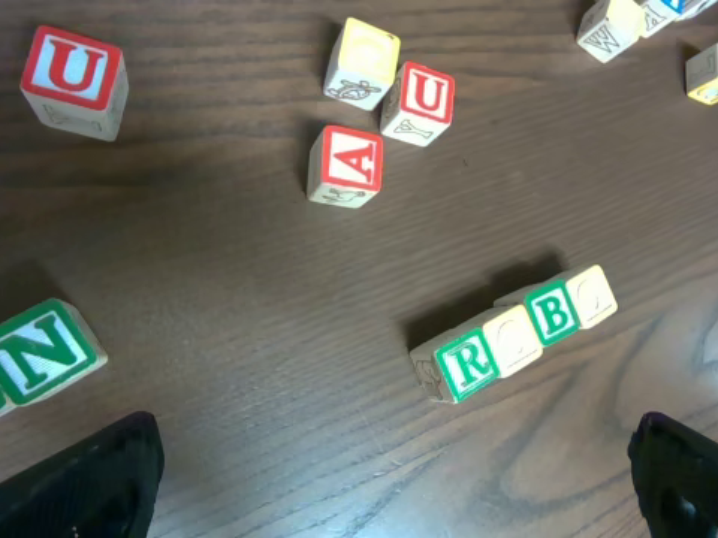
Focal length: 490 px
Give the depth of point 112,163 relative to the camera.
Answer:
Roughly 23.0 cm.
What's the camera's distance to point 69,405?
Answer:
It's roughly 20.9 cm from the lens.
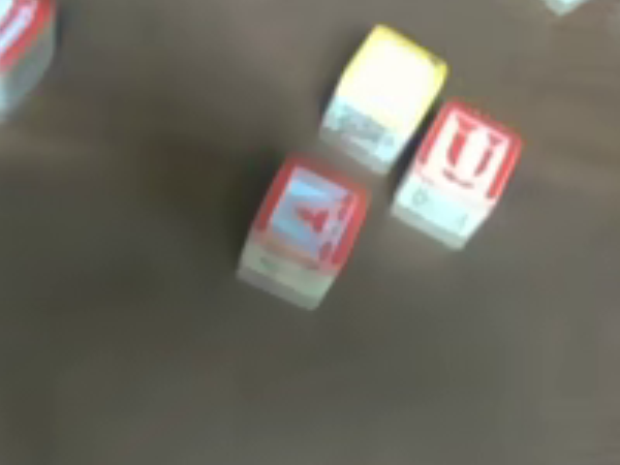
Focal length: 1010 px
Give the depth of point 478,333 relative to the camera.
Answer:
Roughly 34.5 cm.
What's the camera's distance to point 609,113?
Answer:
It's roughly 39.4 cm from the lens.
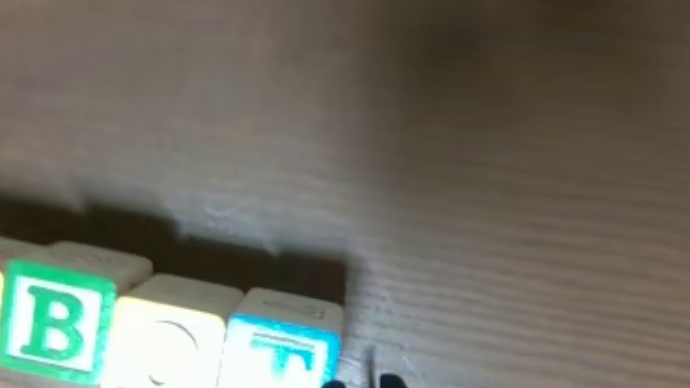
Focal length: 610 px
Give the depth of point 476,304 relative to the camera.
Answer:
Roughly 18.6 cm.
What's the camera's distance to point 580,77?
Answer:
It's roughly 18.0 cm from the lens.
